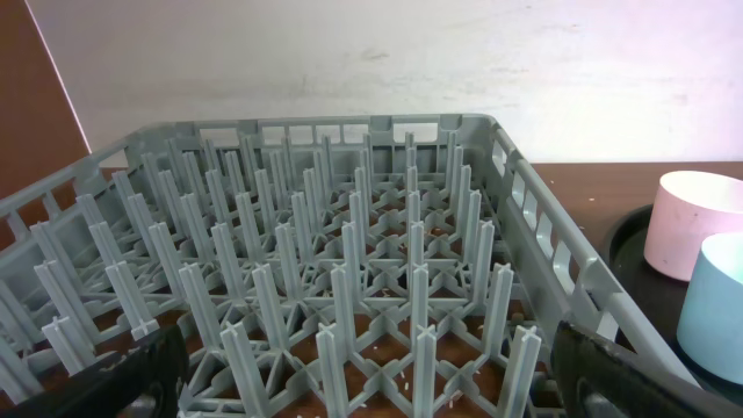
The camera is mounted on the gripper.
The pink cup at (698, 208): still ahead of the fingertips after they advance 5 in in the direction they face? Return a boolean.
True
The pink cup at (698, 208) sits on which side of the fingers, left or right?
Right
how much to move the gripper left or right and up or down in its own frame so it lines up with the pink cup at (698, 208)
10.7 in to the right, then 2.5 in down
